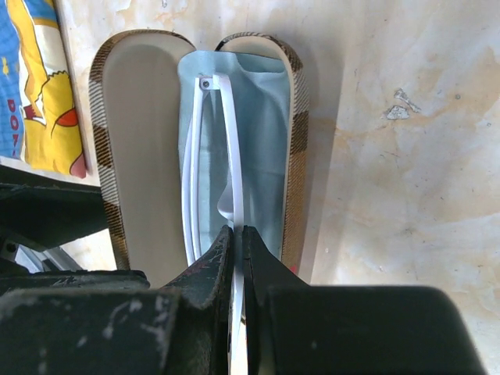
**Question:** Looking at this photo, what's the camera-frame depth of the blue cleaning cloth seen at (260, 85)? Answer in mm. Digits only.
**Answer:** 139

